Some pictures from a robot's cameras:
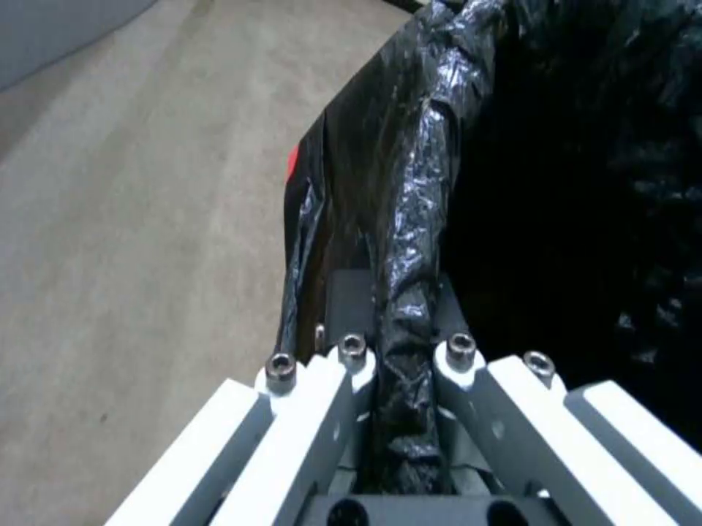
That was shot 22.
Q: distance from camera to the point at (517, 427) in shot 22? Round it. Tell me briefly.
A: About 7 centimeters from the camera.
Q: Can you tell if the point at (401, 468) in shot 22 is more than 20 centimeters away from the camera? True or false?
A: false
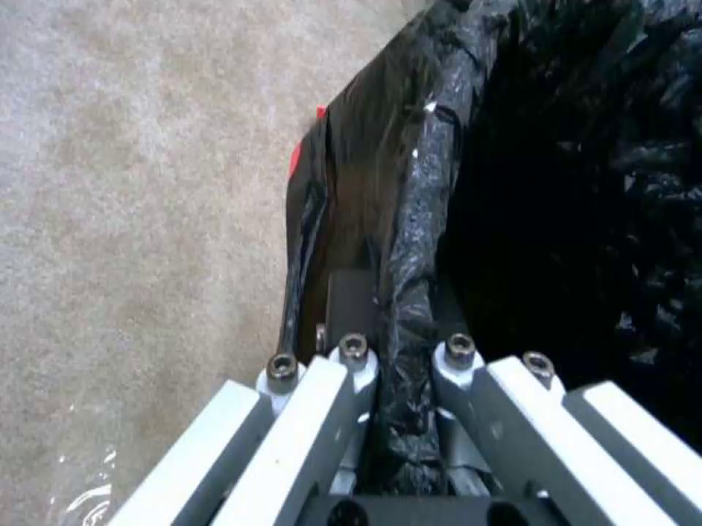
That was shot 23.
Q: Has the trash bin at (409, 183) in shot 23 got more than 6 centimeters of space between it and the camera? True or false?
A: true
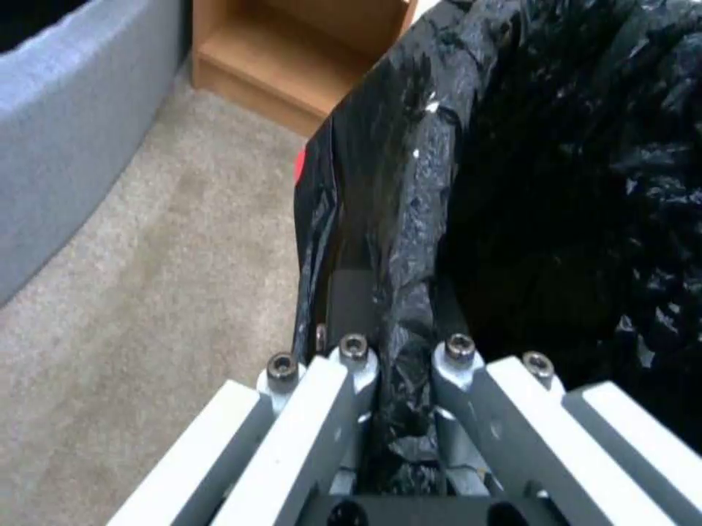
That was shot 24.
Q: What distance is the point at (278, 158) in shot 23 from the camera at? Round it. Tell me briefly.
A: Roughly 60 centimeters.
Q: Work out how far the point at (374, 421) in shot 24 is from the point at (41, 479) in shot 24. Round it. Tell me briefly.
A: 44 centimeters
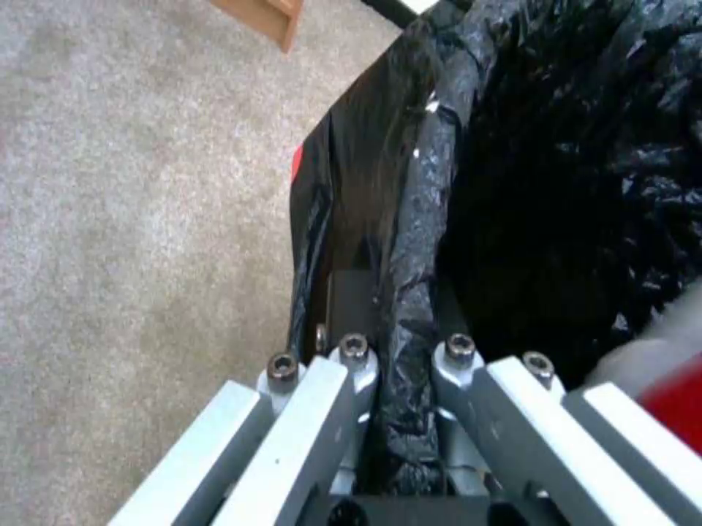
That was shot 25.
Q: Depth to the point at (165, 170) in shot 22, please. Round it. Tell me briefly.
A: Approximately 66 centimeters.
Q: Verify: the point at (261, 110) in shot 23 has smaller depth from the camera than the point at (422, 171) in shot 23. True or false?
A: false
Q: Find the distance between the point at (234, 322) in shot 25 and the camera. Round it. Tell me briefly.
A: Estimated at 43 centimeters.
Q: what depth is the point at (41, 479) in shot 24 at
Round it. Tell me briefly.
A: About 36 centimeters.
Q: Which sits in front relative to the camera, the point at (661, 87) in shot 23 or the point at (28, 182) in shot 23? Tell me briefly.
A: the point at (661, 87) in shot 23
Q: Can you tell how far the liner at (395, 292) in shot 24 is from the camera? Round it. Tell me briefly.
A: About 10 centimeters.
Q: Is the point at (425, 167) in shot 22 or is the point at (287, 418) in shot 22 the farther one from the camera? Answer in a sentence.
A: The point at (425, 167) in shot 22 is the more distant one.
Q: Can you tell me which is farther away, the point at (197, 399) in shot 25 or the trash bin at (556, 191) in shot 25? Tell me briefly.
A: Looks like the point at (197, 399) in shot 25.
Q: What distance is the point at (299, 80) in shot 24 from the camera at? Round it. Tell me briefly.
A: Looks like 79 centimeters.
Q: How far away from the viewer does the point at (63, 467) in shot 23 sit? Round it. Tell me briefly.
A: Around 31 centimeters.
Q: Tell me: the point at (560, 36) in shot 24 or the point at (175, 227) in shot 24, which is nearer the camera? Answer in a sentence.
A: The point at (560, 36) in shot 24 is nearer.
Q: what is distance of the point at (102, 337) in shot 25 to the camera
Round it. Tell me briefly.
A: 35 centimeters.
